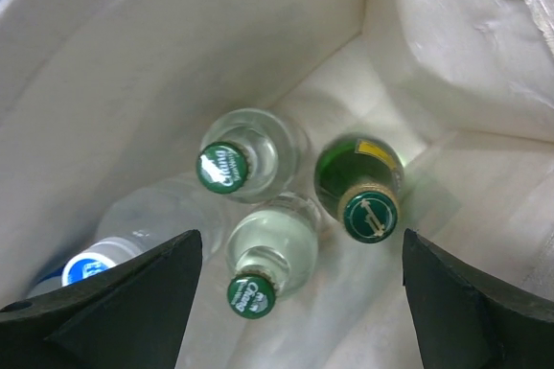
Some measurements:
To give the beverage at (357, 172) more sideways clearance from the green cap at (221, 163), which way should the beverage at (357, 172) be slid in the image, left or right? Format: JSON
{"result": "right"}
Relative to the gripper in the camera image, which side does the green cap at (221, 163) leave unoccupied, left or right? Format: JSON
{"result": "right"}
